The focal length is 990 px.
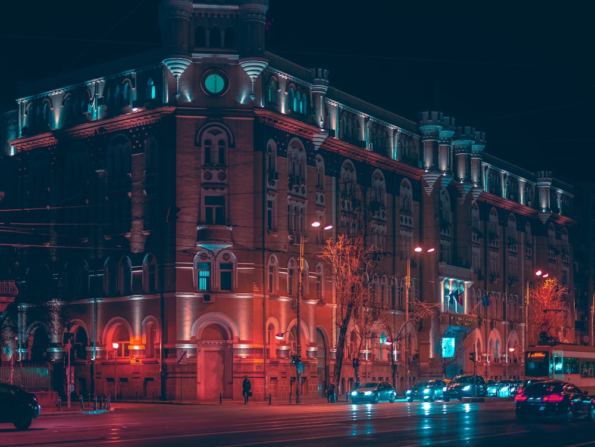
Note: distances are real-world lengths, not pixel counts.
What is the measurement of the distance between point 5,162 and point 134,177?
51.9 feet

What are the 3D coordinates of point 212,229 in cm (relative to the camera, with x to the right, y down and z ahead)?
(-554, 41, 6438)

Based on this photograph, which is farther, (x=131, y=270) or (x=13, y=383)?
(x=131, y=270)

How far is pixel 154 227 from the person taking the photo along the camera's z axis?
216 ft

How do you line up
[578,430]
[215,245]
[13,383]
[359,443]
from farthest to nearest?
[215,245] > [13,383] > [578,430] > [359,443]

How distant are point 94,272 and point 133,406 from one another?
15215 mm

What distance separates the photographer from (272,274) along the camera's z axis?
222 feet

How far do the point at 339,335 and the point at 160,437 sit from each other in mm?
44071

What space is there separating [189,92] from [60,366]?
868 inches

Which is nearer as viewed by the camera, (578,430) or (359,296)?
(578,430)

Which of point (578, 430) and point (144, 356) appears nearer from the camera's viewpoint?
point (578, 430)

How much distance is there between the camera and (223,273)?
2576 inches

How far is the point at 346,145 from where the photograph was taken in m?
75.4

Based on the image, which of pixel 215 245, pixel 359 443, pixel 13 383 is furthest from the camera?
pixel 215 245

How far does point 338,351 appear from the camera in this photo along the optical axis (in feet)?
225

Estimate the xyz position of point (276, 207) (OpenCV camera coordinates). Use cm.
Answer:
(-145, -108, 6806)

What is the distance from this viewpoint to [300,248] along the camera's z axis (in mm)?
68125

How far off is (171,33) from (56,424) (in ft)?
108

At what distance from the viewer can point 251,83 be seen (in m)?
65.8

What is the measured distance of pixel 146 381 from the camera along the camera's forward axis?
6469cm

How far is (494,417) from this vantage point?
4169cm

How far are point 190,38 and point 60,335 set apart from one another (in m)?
23.1

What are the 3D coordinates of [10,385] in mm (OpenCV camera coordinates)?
(-10578, 5952, 36562)
